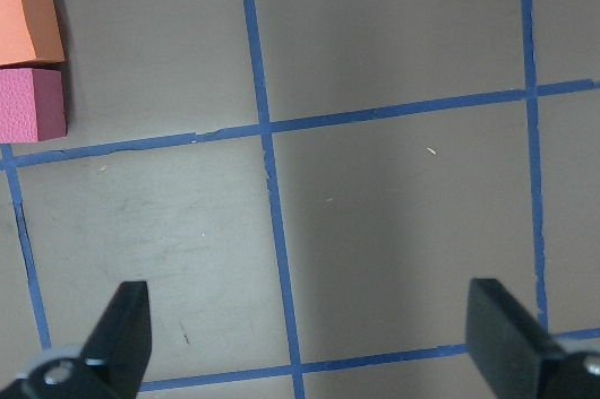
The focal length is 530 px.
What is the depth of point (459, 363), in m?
0.513
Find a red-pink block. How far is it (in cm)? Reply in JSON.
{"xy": [9, 106], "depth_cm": 42.4}
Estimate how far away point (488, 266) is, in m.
0.498
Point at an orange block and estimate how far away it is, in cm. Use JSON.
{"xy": [5, 23], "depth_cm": 41.4}
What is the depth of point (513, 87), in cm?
47.2
